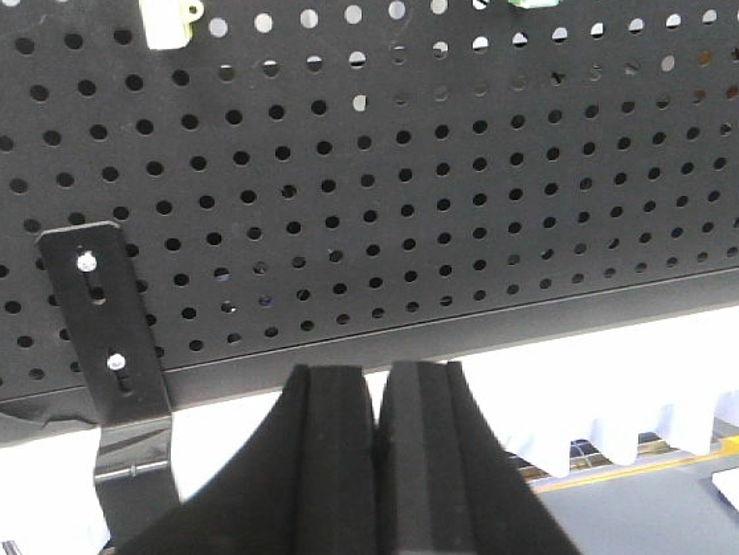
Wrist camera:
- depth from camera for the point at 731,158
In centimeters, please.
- 30 cm
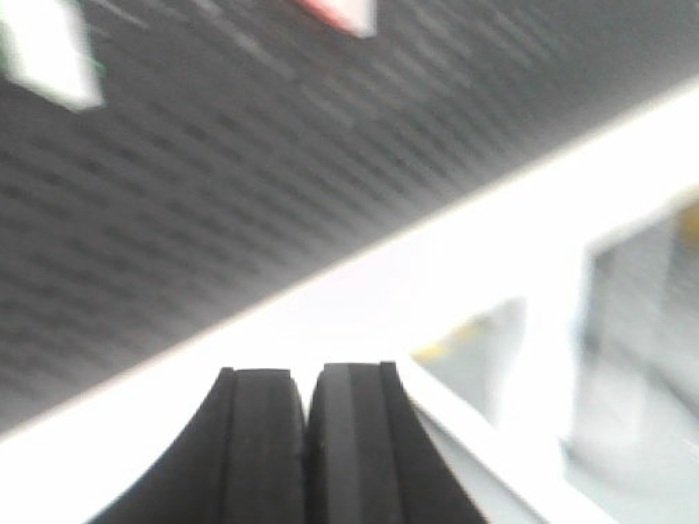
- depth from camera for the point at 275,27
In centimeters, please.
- 29 cm
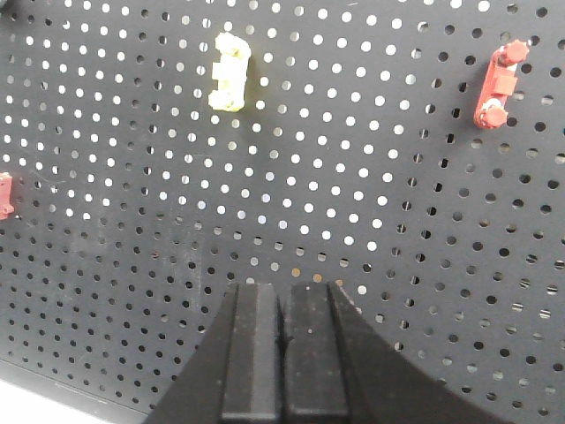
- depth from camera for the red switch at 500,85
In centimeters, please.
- 25 cm
